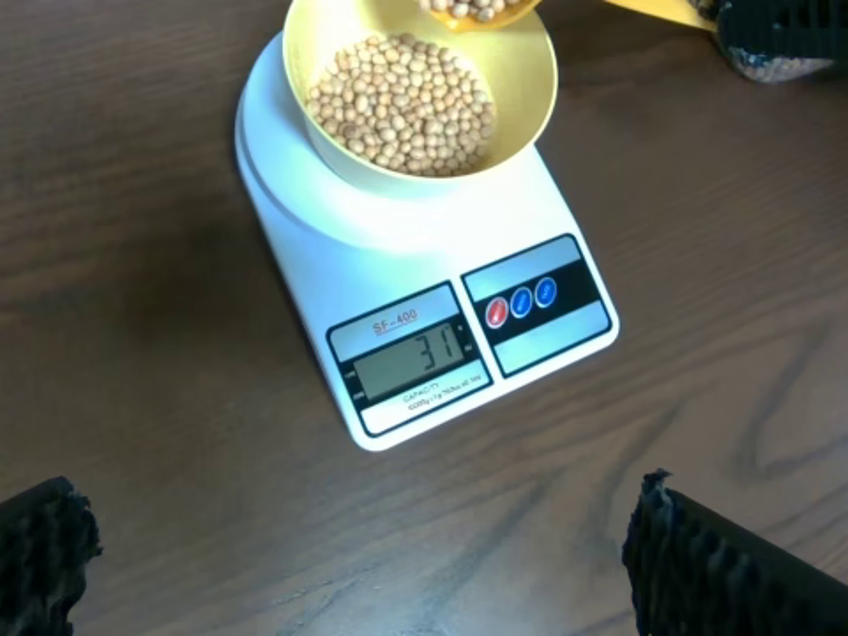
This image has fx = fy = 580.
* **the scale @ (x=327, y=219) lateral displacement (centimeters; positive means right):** -1.8
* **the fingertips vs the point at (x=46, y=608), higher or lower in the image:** higher
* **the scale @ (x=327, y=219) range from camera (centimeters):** 27.0
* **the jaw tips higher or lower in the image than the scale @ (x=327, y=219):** lower
